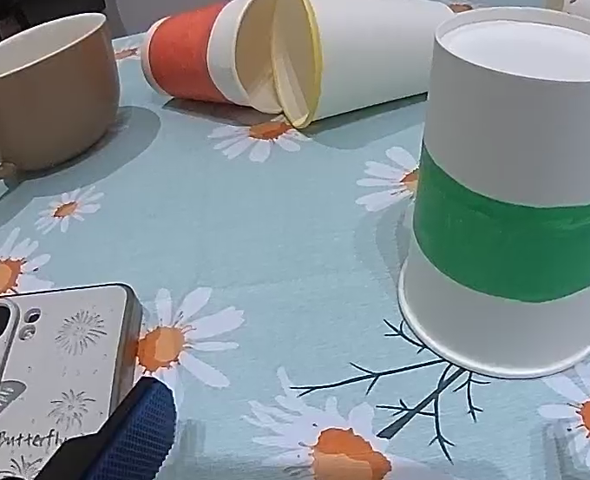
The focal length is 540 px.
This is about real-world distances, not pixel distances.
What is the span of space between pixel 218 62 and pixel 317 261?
0.129 metres

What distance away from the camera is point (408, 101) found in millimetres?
288

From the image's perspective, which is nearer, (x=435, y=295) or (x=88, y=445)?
(x=88, y=445)

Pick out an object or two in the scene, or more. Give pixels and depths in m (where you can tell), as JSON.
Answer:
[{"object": "brown mug", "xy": [41, 101], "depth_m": 0.252}, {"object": "phone", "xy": [32, 396], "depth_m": 0.150}, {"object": "green band", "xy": [518, 250]}, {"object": "white yellow-rimmed cup", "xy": [336, 53], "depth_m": 0.238}]

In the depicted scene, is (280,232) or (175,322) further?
(280,232)

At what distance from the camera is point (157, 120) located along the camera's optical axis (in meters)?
0.316

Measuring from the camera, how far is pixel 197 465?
139 millimetres

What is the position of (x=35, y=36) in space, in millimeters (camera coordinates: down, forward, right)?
(-131, 307, -177)

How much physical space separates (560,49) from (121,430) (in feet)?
0.415

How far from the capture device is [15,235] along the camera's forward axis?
0.243 metres

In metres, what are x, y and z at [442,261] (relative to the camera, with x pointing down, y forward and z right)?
(0.006, 0.140, 0.039)

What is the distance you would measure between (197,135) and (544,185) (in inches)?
8.50

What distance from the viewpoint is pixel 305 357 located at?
164 millimetres

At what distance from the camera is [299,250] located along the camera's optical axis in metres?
0.204

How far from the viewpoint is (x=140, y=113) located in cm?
32.9

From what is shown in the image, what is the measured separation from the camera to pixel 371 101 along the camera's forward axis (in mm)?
272

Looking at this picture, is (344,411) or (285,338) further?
(285,338)

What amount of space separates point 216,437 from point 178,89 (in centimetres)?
22.2
